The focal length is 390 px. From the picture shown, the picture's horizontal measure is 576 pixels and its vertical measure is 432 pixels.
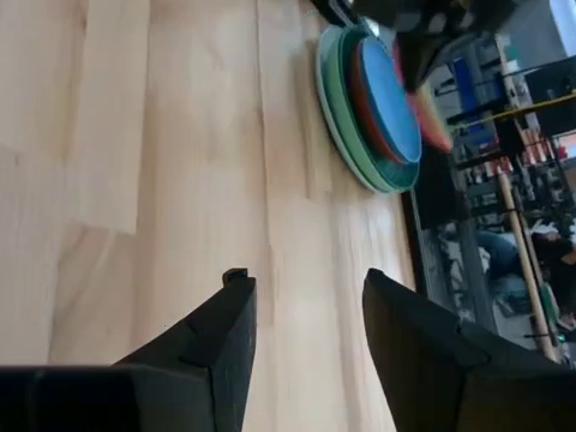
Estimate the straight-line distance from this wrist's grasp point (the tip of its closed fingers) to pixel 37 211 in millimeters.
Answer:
169

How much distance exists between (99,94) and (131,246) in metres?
0.102

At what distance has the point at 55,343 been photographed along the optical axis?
19.3 cm

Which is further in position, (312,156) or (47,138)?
(312,156)

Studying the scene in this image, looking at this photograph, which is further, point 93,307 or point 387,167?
point 387,167

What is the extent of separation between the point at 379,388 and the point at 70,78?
44.5 centimetres

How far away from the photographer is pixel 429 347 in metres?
0.070

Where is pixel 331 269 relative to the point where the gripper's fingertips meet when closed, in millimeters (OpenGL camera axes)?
(41, -41, -331)

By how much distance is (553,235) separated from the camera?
3116 mm

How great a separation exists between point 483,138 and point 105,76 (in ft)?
11.489

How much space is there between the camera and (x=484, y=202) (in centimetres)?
297.1

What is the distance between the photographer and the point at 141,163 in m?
0.263

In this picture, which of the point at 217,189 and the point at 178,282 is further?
the point at 217,189

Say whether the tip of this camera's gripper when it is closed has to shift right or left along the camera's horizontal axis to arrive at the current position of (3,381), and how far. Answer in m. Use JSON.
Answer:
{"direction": "left", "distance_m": 0.033}

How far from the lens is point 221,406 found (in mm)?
71

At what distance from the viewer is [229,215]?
32.3 centimetres

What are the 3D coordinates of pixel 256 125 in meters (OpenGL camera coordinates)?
(-0.032, 0.090, -0.386)

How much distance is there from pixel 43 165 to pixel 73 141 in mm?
25

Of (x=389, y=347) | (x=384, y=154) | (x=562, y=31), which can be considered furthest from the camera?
(x=562, y=31)

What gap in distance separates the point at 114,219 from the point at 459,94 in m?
4.217

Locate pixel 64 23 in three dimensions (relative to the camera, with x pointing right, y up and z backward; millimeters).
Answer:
(-141, 121, -240)

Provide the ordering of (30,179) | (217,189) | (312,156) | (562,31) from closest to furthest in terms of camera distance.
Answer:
1. (30,179)
2. (217,189)
3. (312,156)
4. (562,31)

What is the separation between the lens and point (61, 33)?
23.7 cm

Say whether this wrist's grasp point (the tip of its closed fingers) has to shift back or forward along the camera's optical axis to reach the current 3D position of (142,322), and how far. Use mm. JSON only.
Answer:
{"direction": "forward", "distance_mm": 126}

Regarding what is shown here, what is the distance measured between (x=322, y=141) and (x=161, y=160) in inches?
10.34

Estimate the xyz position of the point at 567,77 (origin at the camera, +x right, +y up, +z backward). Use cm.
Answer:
(186.1, 92.5, -261.6)

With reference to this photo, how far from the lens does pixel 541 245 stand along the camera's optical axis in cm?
314.0
